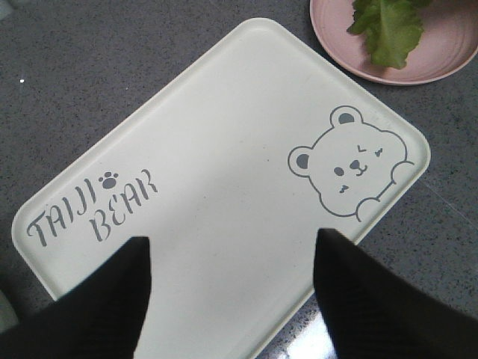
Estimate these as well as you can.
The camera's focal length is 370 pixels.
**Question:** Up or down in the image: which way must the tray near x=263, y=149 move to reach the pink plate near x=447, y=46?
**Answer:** Up

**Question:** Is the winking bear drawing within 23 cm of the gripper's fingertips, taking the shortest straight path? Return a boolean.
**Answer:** False

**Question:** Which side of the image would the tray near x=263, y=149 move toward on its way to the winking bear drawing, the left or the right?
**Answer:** Right

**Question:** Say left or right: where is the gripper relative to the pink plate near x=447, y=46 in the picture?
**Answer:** Left

